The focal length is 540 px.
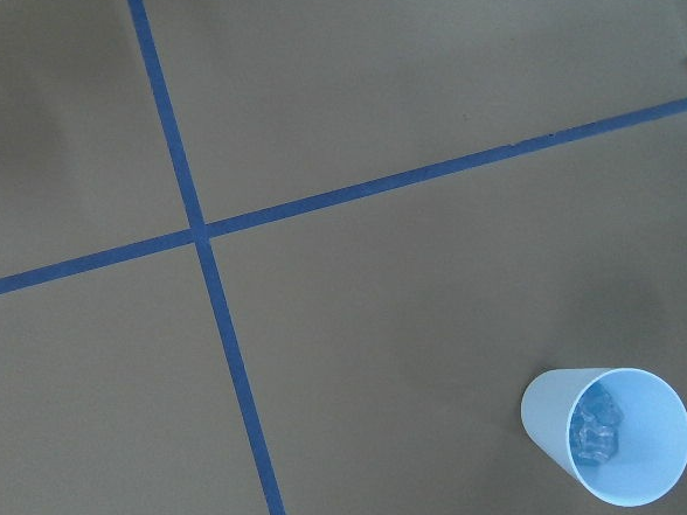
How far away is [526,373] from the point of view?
387 millimetres

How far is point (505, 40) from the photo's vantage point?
406 millimetres

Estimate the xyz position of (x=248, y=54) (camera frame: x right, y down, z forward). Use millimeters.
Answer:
(-67, -142, 383)

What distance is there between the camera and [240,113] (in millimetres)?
379

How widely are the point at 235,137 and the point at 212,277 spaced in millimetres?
98

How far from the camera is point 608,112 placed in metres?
0.41

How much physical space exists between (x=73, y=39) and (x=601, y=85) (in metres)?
0.38

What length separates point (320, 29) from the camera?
390 mm

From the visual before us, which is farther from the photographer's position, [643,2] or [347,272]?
[643,2]

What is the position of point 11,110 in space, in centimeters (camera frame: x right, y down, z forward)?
(-22.1, -9.8, 36.1)

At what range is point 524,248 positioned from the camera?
0.39 m

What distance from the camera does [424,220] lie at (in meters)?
0.39

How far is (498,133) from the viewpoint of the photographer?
1.310 ft

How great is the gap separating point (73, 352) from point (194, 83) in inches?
7.78

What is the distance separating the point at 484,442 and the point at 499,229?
151 mm

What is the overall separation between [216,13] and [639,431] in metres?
0.40

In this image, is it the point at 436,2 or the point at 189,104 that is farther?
the point at 436,2

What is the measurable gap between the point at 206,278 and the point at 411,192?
0.15 m

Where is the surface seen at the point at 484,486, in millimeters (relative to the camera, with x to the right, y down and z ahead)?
(98, 160, 378)

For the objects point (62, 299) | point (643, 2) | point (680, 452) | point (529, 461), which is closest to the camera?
point (680, 452)

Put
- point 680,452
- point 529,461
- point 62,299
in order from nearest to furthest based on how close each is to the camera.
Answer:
point 680,452 → point 62,299 → point 529,461

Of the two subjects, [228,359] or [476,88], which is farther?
[476,88]

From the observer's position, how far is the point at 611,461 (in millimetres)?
347
